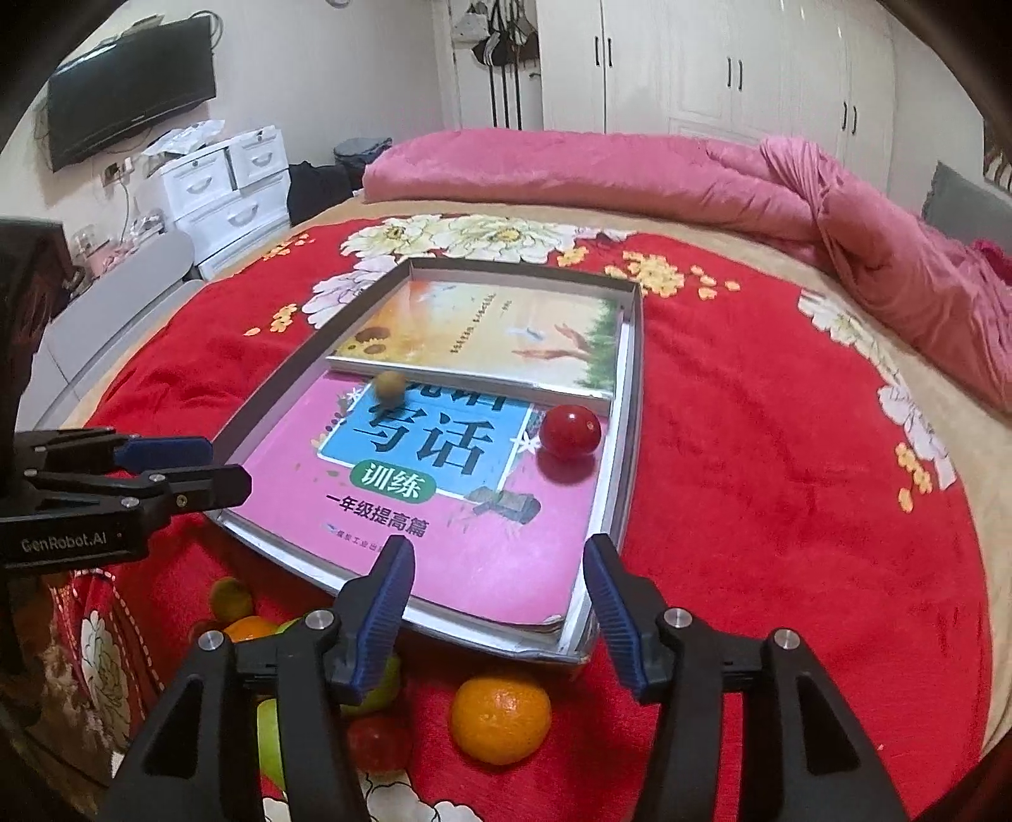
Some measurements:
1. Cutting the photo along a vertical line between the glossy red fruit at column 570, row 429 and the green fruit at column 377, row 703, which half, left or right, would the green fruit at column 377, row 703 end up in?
left
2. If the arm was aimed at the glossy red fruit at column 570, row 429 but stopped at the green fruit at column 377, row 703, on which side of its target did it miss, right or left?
left
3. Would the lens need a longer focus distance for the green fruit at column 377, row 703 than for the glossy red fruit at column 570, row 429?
no
